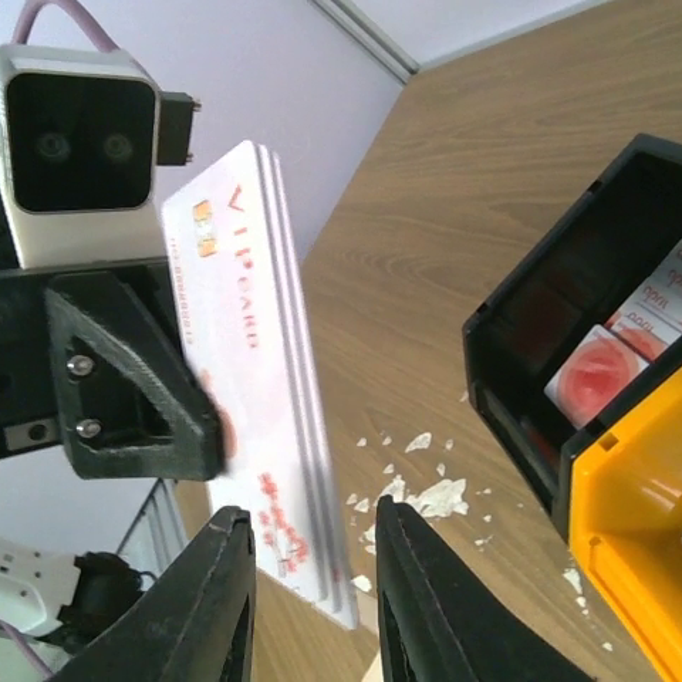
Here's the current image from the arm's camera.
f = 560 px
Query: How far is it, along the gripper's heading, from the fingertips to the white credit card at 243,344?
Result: 3.2 cm
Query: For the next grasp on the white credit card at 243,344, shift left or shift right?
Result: left
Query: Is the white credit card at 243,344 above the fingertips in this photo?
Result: yes
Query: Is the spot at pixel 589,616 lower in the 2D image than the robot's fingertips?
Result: yes
